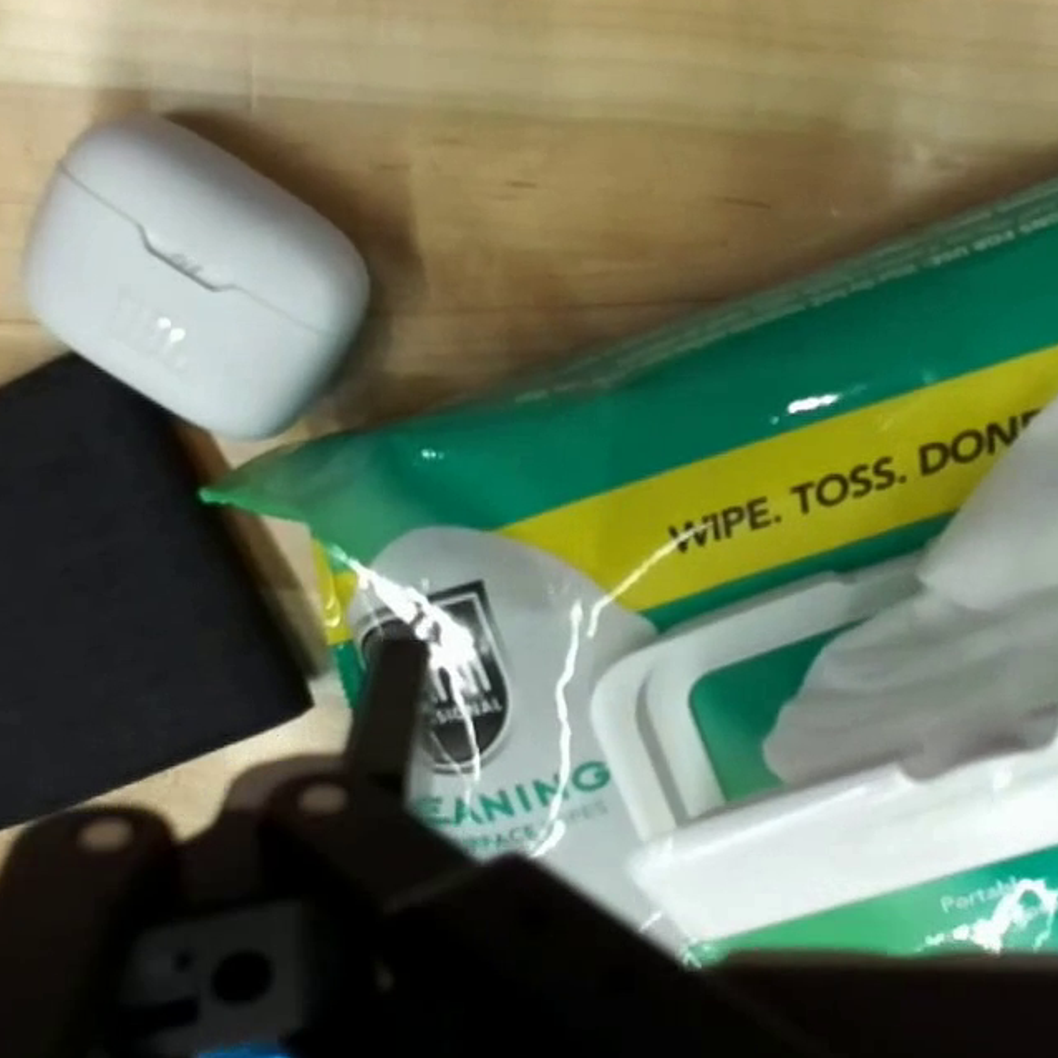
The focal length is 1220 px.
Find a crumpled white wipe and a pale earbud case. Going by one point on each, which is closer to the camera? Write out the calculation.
Crumpled white wipe: at (1024, 629), depth: about 18.3 cm
Pale earbud case: at (196, 272), depth: about 22.4 cm
Comparison: 18.3 < 22.4
Closer: crumpled white wipe
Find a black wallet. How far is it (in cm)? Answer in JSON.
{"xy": [10, 611], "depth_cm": 26.7}
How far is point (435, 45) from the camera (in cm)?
23.3
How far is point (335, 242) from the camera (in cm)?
23.1
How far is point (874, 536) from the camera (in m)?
0.20
